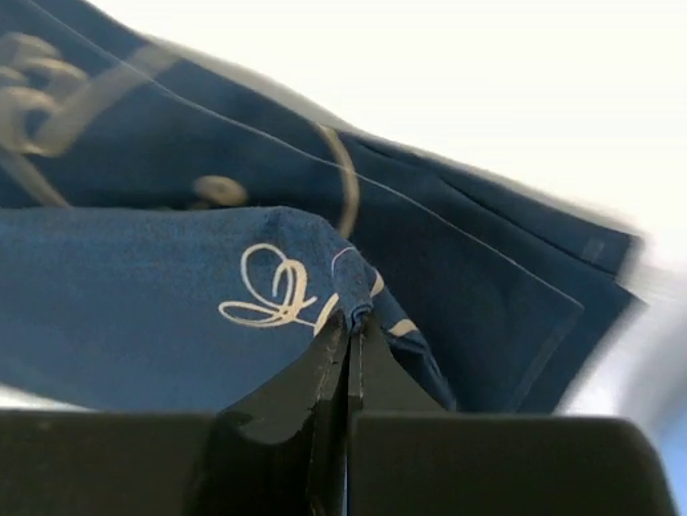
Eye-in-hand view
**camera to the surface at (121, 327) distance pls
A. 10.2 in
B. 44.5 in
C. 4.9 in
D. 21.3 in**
A.

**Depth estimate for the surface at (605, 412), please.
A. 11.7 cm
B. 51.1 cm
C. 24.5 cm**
C.

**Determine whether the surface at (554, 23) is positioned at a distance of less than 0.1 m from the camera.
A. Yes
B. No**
B.

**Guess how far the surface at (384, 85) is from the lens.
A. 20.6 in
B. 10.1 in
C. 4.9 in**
B.

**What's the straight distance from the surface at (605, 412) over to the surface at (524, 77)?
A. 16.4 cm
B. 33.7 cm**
A.

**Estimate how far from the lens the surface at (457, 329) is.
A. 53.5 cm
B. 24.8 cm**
B.

